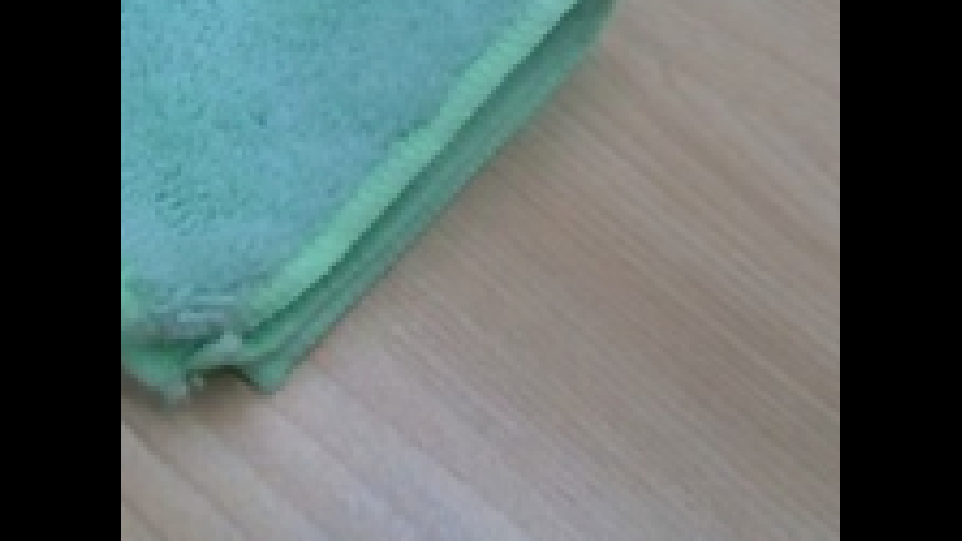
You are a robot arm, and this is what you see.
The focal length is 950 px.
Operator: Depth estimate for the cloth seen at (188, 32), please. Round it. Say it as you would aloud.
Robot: eighteen centimetres
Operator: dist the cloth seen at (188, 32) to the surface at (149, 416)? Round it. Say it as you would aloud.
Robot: seven centimetres
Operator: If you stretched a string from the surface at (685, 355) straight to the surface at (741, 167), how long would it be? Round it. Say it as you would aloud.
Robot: five centimetres
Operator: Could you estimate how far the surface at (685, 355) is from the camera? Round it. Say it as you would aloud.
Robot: eighteen centimetres
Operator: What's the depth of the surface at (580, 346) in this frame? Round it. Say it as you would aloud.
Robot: eighteen centimetres
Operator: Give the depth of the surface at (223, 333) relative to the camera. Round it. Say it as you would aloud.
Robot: fifteen centimetres
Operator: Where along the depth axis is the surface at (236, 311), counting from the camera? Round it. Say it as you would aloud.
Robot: fifteen centimetres
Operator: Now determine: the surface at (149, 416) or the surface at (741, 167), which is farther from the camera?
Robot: the surface at (741, 167)
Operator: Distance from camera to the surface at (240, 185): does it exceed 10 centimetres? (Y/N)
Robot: Y
